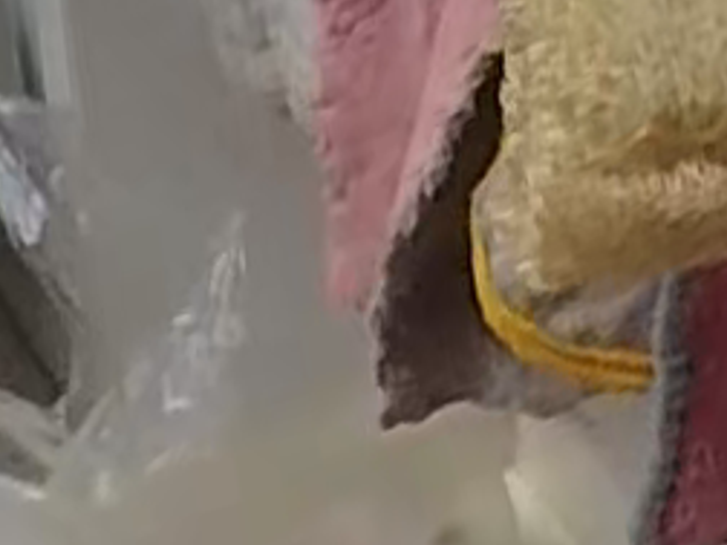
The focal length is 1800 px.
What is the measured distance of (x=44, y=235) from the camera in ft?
1.938

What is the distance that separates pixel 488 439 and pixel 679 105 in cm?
57.2

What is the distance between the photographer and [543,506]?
33.38 inches

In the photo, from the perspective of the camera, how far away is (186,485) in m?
0.674

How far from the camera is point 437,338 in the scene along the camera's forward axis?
42.5 centimetres

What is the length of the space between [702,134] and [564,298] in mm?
110

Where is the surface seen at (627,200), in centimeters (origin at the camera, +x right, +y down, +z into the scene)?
(3.9, -1.1, 26.7)

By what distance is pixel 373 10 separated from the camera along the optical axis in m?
0.448

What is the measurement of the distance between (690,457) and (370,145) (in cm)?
13.6

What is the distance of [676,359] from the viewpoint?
1.149 ft

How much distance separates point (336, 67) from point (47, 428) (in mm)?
198

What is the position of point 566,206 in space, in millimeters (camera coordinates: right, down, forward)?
(30, -10, 268)

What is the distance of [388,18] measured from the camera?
446 millimetres

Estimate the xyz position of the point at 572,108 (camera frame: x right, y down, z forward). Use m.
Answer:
(0.031, -0.024, 0.265)

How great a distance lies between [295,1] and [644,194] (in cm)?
22.4

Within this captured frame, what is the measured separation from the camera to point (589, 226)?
27.0 cm

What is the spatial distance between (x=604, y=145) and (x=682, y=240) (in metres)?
0.021

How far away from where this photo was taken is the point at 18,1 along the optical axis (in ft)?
3.521
